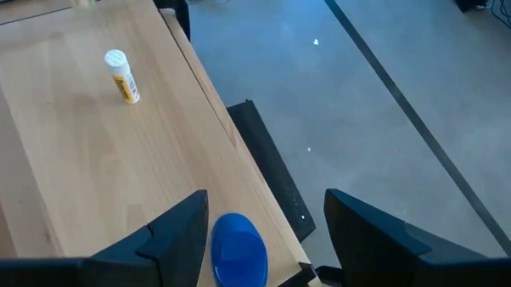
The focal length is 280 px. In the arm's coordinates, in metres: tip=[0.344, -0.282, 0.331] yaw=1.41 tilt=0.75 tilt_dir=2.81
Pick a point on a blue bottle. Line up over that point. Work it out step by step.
Blue bottle: pixel (239, 256)
Spot straight below the gripper: (237, 227)
Offset right in the image ≈ 0.002 m
Offset up in the image ≈ -0.019 m
Image right, in the arm's axes = (cos(yaw), sin(yaw)) = (cos(1.41), sin(1.41)) = (0.160, 0.987)
Image up, in the arm's axes = (-sin(yaw), cos(yaw)) = (-0.987, 0.160)
Move = offset right × image right + offset up × image up = 0.002 × (0.160, 0.987) + (-0.019) × (-0.987, 0.160) = (0.019, -0.001) m
Target = tip + move = (0.344, -0.282) + (0.019, -0.001) = (0.363, -0.283) m
Distance to move = √(0.019² + (-0.001)²) = 0.019 m
Lined up already (within 0.02 m)? 0.019 < 0.02, so yes
